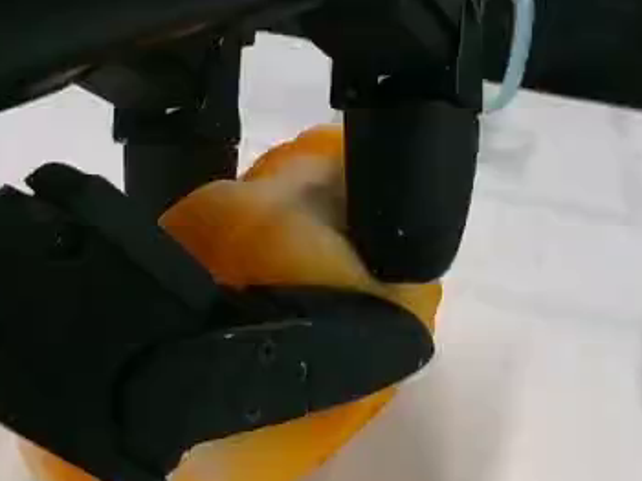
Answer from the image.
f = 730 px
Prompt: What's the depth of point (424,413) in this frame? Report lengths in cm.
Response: around 21.0 cm

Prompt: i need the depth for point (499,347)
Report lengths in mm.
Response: around 238 mm

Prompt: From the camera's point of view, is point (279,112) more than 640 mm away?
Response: no

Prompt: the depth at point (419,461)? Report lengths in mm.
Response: around 194 mm

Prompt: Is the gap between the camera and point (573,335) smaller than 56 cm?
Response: yes

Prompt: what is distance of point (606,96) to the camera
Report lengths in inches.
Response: around 26.0 in

